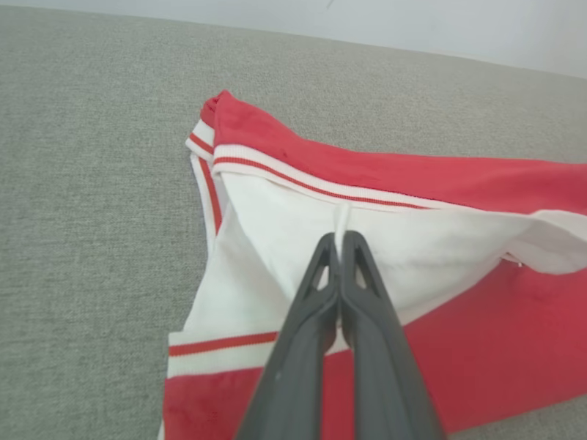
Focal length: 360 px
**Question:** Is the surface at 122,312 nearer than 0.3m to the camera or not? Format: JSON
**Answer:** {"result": true}

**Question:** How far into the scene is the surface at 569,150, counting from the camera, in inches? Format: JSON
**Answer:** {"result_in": 11.8}

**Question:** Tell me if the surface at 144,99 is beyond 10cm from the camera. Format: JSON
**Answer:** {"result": true}

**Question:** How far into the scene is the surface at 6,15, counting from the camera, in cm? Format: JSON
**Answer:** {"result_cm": 30.7}

